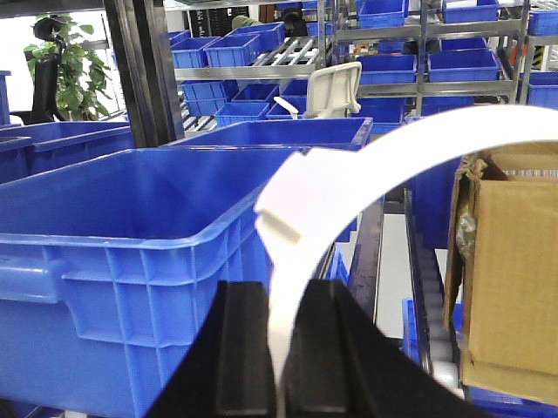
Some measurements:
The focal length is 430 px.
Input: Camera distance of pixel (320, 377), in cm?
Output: 8 cm
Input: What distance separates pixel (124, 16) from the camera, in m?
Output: 0.87 m
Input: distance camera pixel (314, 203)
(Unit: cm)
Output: 10 cm
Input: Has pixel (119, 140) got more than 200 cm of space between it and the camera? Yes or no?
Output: no
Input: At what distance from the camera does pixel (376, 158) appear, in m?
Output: 0.10 m
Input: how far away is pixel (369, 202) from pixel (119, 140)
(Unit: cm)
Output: 98 cm
